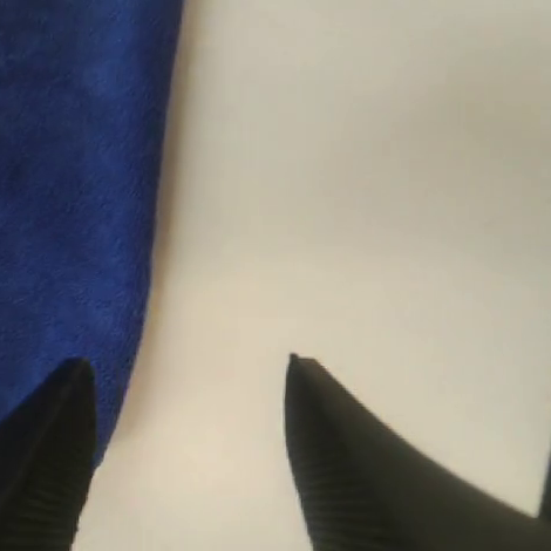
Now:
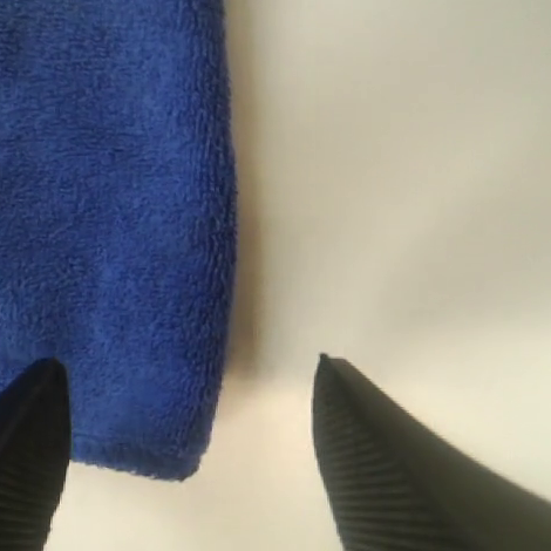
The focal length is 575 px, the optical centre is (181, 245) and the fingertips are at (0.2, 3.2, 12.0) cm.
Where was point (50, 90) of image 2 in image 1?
[35, 209]
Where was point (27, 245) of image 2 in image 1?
out of view
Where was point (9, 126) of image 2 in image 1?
[2, 224]
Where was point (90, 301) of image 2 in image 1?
[36, 352]
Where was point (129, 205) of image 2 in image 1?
[76, 291]
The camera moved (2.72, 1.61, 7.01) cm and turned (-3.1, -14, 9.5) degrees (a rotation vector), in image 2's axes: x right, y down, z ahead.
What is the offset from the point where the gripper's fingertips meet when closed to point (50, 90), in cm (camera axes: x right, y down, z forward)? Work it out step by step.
Match in image 1: (35, 209)
Lens distortion: small
Corrected for the turn = (35, 209) rotated by (3.1, 14, -9.5) degrees = (171, 192)
Shift in x = 171 − 50 = 121 px
Pixels from centre = 171 − 181 = -10 px
Depth = (focal length × move right − pixels from centre × move ahead) ÷ shift = (575 × 2.72 − (-10) × 7.01) ÷ 121 = (1564 − (-70.1)) ÷ 121 = 1634.1 ÷ 121 = 13.5 cm
Right of the camera = (x − centre x) × depth ÷ focal length = (50 − 181) × 13.5 ÷ 575 = -3.1 cm
Down from the camera = (y − centre y) × depth ÷ focal length = (90 − 245) × 13.5 ÷ 575 = -3.6 cm
Offset = (right, down, depth) − fingertips = (-3.1, -3.6, 13.5) − (0.2, 3.2, 12.0) = (-3.3, -6.8, 1.5) cm
If I closed now, would that point be between the fingertips? no
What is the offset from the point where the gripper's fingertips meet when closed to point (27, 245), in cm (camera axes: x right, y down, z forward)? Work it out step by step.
Match in image 1: out of view, so can't triangulate
Depth ≈ 14.0 cm
Right of the camera = (x − centre x) × depth ÷ focal length = (27 − 181) × 14.0 ÷ 575 = -3.7 cm
Down from the camera = (y − centre y) × depth ÷ focal length = (245 − 245) × 14.0 ÷ 575 = 0.0 cm
Offset = (right, down, depth) − fingertips = (-3.7, 0.0, 14.0) − (0.2, 3.2, 12.0) = (-3.9, -3.2, 2.0) cm
If I closed now, would that point be between the fingertips? no
